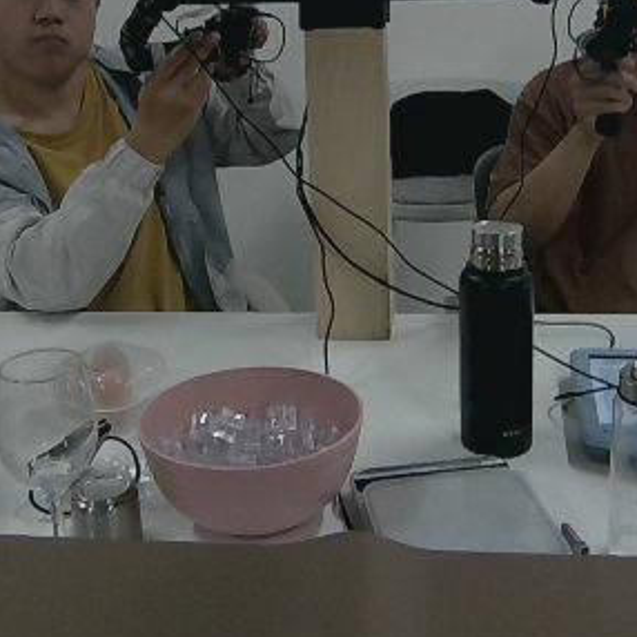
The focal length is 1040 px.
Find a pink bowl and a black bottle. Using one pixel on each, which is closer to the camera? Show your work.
Pink bowl: pixel (241, 502), depth ≈ 80.2 cm
Black bottle: pixel (493, 290), depth ≈ 95.9 cm
Comparison: 80.2 < 95.9
Closer to the camera: pink bowl
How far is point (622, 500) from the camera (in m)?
0.807
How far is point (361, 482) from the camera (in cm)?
90.9
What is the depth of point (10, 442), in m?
0.784
